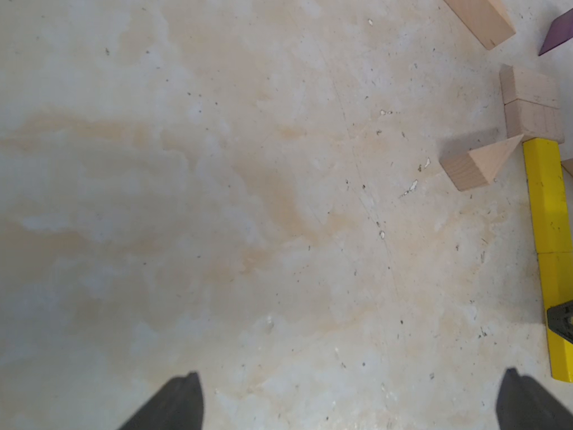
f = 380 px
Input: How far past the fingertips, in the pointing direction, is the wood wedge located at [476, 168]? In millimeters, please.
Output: 163 millimeters
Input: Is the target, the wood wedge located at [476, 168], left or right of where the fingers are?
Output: right
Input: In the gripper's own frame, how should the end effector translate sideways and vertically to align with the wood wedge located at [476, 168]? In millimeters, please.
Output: right 96 millimeters, then down 28 millimeters
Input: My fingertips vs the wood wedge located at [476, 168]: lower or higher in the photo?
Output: lower
